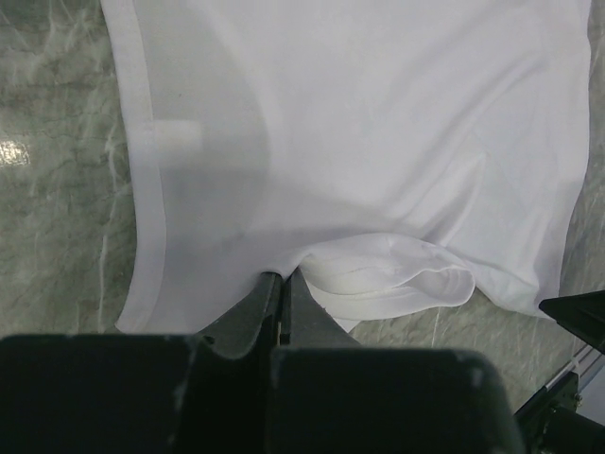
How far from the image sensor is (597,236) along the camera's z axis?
0.56m

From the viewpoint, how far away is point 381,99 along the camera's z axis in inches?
10.92

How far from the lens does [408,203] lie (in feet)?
1.01

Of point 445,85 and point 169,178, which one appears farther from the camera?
point 445,85

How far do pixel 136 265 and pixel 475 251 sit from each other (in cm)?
31.8

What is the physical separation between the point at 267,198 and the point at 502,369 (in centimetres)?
37.9

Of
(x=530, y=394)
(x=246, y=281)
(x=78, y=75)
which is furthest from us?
(x=530, y=394)

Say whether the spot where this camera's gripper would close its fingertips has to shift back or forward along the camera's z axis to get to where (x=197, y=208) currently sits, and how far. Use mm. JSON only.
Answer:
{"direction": "forward", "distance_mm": 59}

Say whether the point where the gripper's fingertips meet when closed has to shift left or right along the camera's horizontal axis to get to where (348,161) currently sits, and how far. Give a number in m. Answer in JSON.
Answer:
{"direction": "right", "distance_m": 0.040}

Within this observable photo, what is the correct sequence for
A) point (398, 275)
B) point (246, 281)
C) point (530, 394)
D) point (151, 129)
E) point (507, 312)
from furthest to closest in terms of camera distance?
point (530, 394) > point (507, 312) > point (398, 275) > point (246, 281) > point (151, 129)

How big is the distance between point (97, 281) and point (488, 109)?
0.36 metres

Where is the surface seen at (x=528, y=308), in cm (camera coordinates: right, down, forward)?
(27.3, 9.5, 43.8)

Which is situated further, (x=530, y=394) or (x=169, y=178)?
(x=530, y=394)

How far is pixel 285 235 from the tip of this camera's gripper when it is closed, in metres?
0.10

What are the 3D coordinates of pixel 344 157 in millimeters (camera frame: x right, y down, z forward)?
(31, -51, 264)

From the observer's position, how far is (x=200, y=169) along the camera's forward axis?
0.21 meters

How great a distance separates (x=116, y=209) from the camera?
185 mm

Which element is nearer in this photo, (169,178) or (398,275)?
(169,178)

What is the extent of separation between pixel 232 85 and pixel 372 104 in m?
0.11

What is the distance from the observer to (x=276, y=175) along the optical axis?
0.23 meters

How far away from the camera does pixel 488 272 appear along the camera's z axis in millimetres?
378

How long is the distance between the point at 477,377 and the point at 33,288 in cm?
19.6

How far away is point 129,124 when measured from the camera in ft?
0.60

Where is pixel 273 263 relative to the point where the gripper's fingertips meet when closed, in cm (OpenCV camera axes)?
(-1.2, 0.4, 9.2)

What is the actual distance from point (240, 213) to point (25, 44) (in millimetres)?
126

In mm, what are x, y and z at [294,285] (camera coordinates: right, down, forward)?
(-2, 18, 118)

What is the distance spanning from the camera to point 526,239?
430 millimetres
